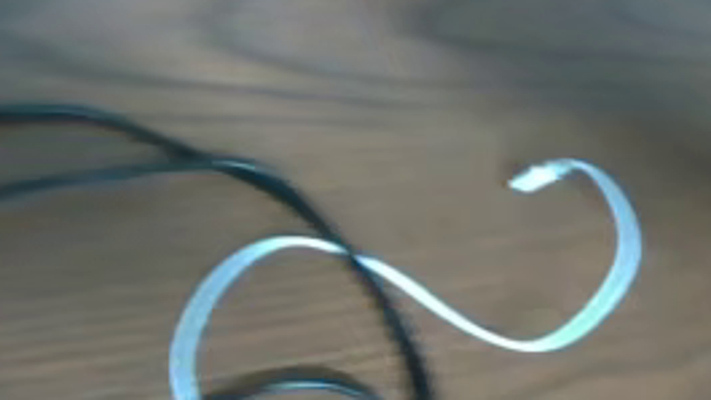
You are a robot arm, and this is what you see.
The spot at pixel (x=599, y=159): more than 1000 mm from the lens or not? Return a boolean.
False

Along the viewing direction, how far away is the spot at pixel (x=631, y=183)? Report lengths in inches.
Approximately 17.9 in

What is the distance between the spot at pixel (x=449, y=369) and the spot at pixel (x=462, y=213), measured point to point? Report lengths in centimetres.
Approximately 7.7 cm

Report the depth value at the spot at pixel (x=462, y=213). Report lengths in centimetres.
Approximately 40.8 cm

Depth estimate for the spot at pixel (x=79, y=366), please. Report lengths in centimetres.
Approximately 32.5 cm

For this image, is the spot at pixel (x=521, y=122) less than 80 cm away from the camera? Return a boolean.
True

